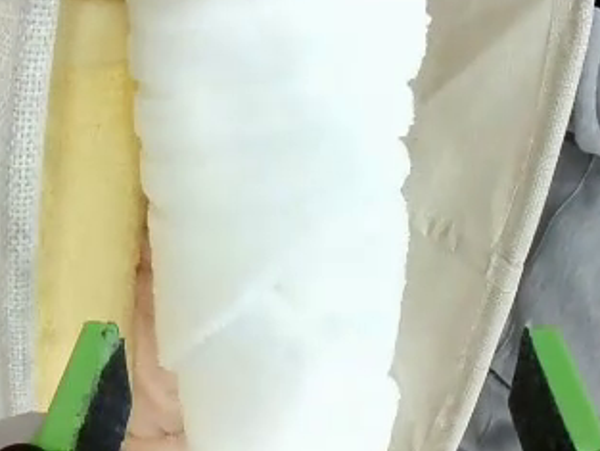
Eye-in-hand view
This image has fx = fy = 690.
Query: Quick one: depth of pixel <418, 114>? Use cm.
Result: Close to 33.2 cm.
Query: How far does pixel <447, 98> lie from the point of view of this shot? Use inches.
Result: 12.4 in.
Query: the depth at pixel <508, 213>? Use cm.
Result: Roughly 29.8 cm from the viewpoint.
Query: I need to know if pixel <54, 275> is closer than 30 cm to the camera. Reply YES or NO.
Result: YES.
